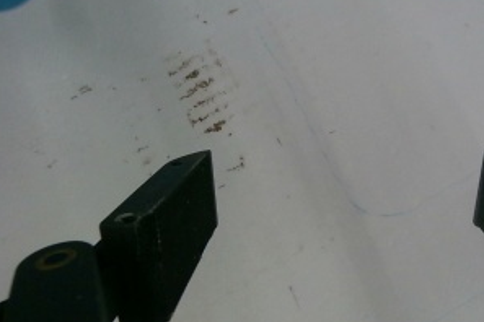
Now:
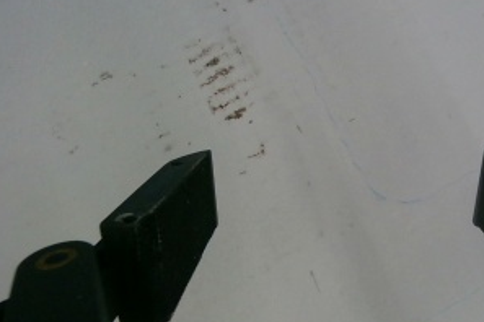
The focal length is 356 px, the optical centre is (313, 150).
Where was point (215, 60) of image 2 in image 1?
[195, 73]
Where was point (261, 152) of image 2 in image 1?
[240, 165]
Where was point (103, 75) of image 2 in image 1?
[82, 88]
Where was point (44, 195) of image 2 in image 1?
[21, 211]
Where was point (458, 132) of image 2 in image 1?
[441, 143]
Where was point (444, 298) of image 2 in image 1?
[426, 313]
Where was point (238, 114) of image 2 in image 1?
[218, 127]
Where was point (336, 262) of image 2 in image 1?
[316, 277]
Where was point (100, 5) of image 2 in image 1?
[80, 19]
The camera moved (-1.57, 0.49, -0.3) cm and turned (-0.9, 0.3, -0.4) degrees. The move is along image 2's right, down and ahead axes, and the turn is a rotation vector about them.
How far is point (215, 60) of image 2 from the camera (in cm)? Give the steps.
Same point in image 1: (195, 73)
Lens distortion: small
Corrected for the turn = (195, 73) rotated by (0.9, -0.3, 0.4) degrees = (193, 66)
Shift in x = 193 - 215 = -22 px
Pixels from centre = 193 - 313 = -120 px
Depth = (focal length * move right - pixels from centre * move ahead) / shift = (356 * (-1.57) - (-120) * (-0.3)) / (-22) = (-558.92 - 36) / (-22) = -594.92 / (-22) = 27.0 cm
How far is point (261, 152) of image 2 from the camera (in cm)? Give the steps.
Same point in image 1: (240, 165)
Lens distortion: small
Corrected for the turn = (240, 165) rotated by (0.9, -0.3, 0.4) degrees = (238, 159)
Shift in x = 238 - 261 = -23 px
Pixels from centre = 238 - 313 = -75 px
Depth = (focal length * move right - pixels from centre * move ahead) / shift = (356 * (-1.57) - (-75) * (-0.3)) / (-23) = (-558.92 - 22.5) / (-23) = -581.42 / (-23) = 25.3 cm
